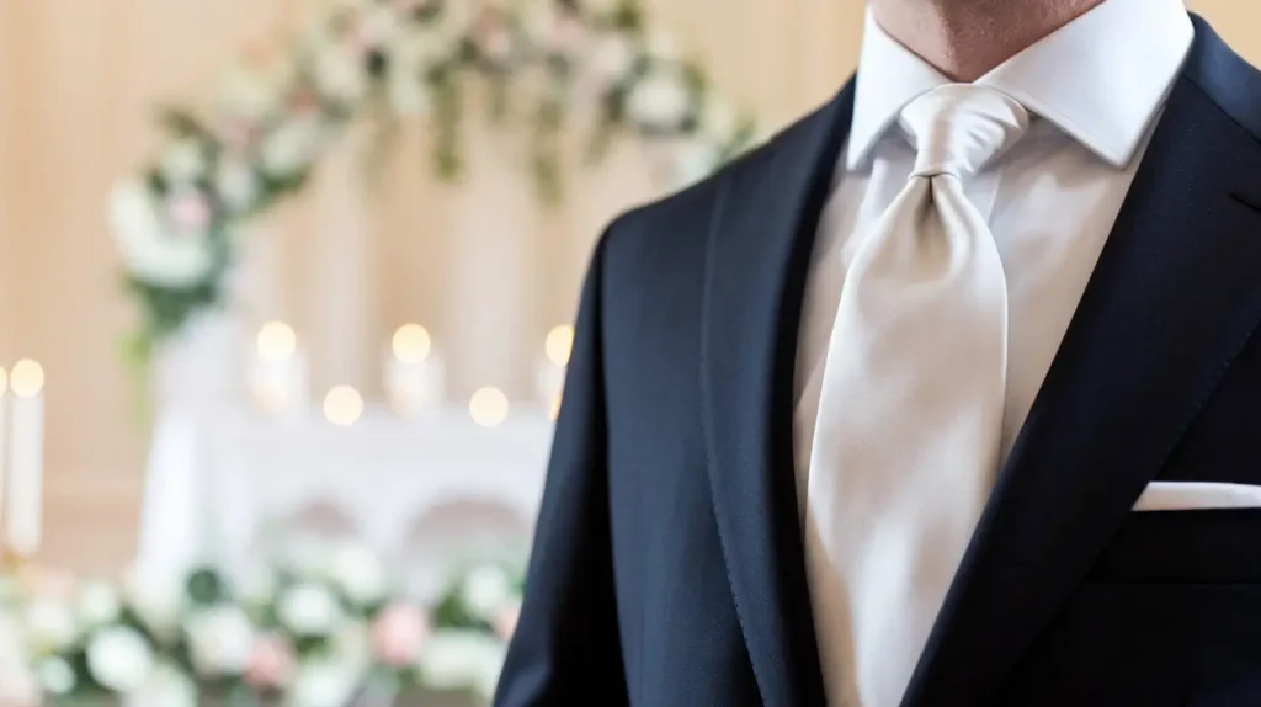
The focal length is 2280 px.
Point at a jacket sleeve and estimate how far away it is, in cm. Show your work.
Location: (574, 548)
Endpoints: (559, 703), (605, 238)
Apparent span = sqrt((605 - 559)**2 + (703 - 238)**2) = 467 px
Actual span ~ 26.0 cm
Depth = focal length * actual span / apparent span = 2280 * 26.0 / 467 = 126.9 cm
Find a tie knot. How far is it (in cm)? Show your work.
Location: (961, 127)
Endpoints: (910, 141), (1028, 113)
Apparent span = sqrt((1028 - 910)**2 + (141 - 113)**2) = 121 px
Actual span ~ 6.3 cm
Depth = focal length * actual span / apparent span = 2280 * 6.3 / 121 = 118.7 cm
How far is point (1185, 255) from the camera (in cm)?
113.6
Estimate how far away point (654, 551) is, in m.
1.220
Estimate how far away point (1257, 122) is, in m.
1.168
